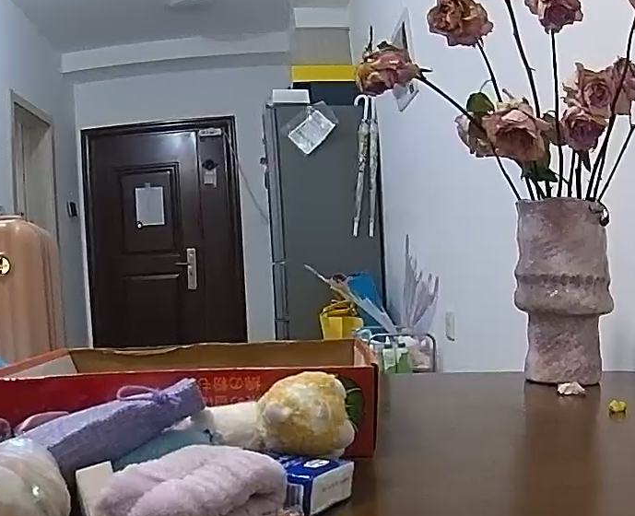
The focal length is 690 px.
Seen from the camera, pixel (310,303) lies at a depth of 3467 mm.
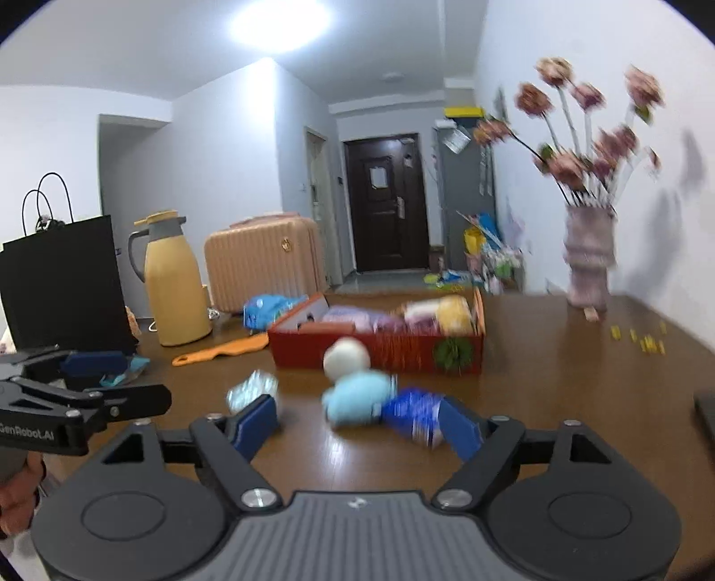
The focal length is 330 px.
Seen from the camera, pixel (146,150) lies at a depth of 2999 mm.
